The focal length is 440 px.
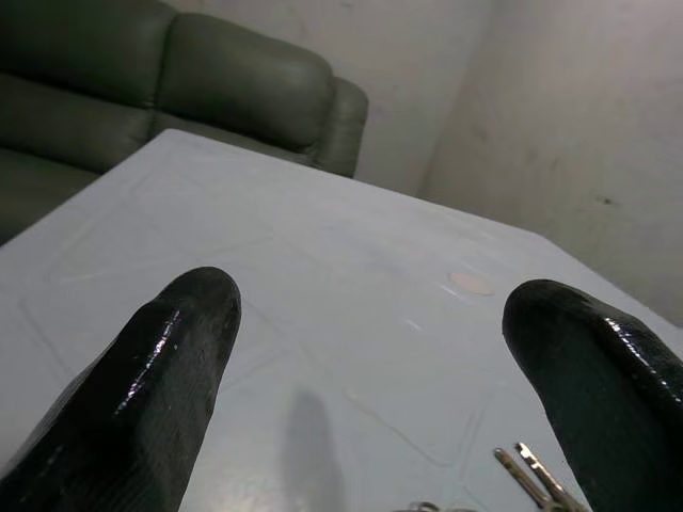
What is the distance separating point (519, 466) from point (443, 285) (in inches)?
9.78

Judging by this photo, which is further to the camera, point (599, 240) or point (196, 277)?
point (599, 240)

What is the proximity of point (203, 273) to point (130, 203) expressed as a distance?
335 mm

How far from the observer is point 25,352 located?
7.50 inches

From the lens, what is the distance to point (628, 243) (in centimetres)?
89.3

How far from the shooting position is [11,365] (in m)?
0.182

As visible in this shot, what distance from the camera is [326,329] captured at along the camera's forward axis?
297 millimetres

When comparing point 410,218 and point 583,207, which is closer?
point 410,218

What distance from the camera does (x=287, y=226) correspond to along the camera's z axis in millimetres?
469

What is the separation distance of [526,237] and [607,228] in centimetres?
22.0

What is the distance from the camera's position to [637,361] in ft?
0.216

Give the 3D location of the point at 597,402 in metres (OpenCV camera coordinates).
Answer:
(0.042, 0.025, 0.071)

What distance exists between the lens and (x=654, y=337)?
0.232 ft

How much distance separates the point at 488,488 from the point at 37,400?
0.668 feet

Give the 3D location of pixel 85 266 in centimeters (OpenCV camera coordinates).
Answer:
(-16.3, 0.8, 27.0)

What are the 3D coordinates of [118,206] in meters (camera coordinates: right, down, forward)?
(-0.196, -0.040, 0.371)

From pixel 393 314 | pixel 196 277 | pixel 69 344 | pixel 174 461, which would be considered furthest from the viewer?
pixel 393 314

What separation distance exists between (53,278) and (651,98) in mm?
1105

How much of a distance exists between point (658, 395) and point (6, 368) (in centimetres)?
22.3

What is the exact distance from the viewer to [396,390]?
257 mm

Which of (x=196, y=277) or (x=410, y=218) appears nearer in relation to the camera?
(x=196, y=277)

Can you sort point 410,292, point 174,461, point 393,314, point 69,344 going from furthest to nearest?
1. point 410,292
2. point 393,314
3. point 69,344
4. point 174,461

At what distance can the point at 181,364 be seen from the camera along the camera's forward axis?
69 mm
